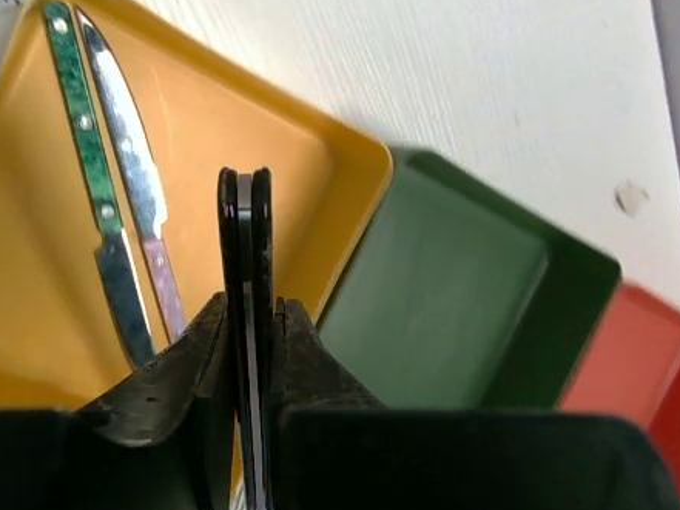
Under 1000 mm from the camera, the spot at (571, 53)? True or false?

true

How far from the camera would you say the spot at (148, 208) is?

312 mm

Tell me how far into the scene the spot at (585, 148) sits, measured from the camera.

439 mm

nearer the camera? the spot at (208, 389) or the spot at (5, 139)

the spot at (208, 389)

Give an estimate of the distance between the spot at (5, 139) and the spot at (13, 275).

69 mm

